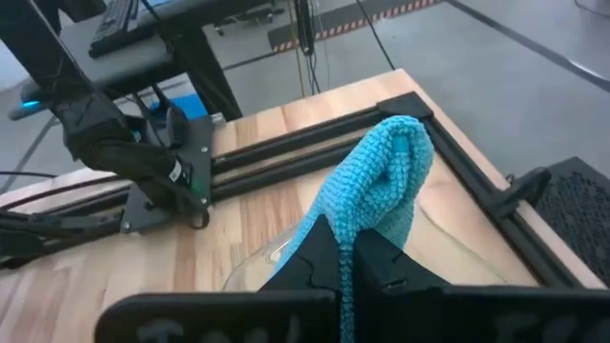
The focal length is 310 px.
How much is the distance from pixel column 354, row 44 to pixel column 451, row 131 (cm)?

191.2cm

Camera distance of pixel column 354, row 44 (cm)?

211.6cm

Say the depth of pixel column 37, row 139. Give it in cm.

229.8cm

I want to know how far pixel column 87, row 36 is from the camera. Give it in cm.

84.2cm

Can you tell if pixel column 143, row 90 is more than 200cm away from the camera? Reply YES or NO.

NO

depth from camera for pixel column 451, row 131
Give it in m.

0.400m

